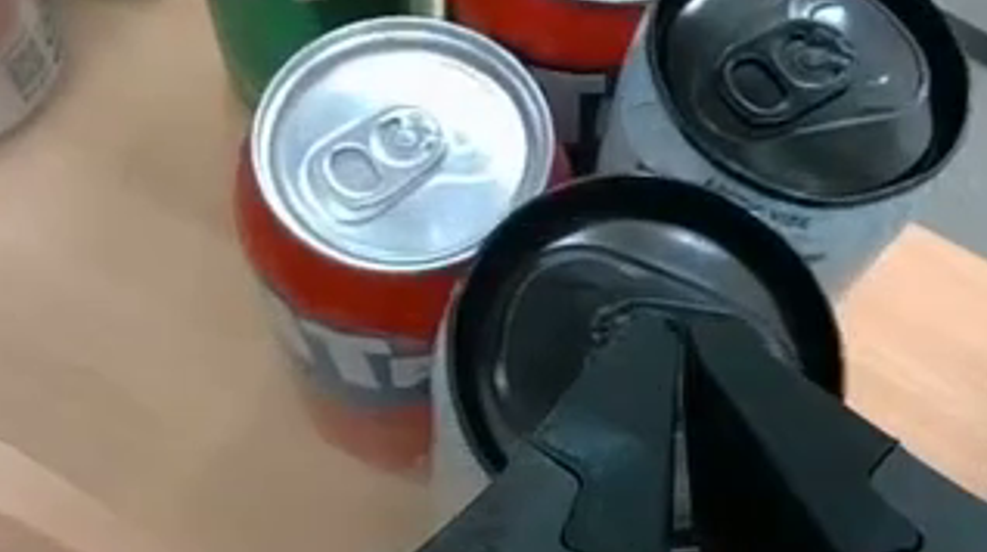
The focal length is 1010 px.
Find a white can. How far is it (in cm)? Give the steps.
Location: (789, 85)
Edges: (646, 15), (940, 170)
Size in the image = √((940 - 646)² + (170 - 15)²) = 332 px
Physical size ≈ 5.2 cm
Distance = focal length × physical size / size in the image = 1010 × 5.2 / 332 = 15.8 cm
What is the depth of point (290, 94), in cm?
18.5
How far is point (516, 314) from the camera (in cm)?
13.5
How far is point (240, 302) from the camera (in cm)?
28.7
